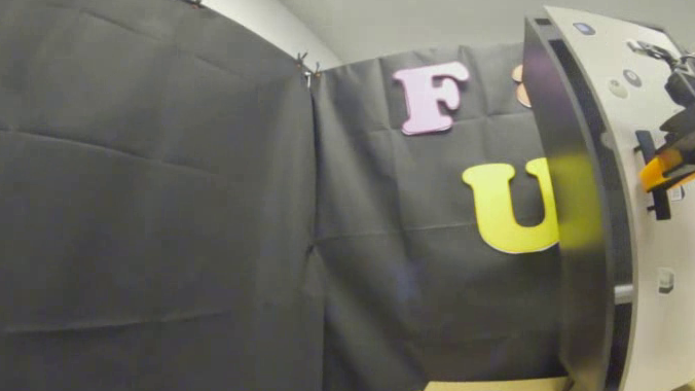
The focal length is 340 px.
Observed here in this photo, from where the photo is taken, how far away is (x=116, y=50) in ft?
1.955

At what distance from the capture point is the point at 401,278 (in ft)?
3.353

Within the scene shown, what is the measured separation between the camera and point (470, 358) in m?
0.865

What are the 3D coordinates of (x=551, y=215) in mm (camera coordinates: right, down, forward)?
(634, 50, 879)

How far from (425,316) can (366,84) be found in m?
1.035

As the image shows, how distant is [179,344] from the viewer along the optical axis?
58.3 cm

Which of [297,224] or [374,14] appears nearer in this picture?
[297,224]

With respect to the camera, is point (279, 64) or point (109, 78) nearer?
point (109, 78)

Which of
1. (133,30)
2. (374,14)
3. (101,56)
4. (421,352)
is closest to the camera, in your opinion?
(101,56)

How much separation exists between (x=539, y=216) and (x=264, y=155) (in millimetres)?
903

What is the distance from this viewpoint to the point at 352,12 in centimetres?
236.4

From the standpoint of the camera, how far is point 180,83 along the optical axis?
777 millimetres

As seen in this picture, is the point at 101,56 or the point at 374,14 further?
the point at 374,14

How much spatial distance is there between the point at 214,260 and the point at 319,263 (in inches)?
17.86

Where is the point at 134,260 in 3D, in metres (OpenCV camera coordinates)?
(-0.441, 0.139, 0.561)

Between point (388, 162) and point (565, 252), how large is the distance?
68.8 centimetres

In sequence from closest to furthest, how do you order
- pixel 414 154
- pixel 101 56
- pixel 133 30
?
pixel 101 56
pixel 133 30
pixel 414 154

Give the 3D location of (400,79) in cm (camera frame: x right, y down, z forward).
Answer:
(21.5, -54.3, 126.1)

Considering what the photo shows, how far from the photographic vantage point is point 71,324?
1.281 ft

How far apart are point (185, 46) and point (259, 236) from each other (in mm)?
700

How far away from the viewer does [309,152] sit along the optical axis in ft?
4.133

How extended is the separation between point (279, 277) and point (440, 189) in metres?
0.611

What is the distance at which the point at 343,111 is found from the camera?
1293 millimetres
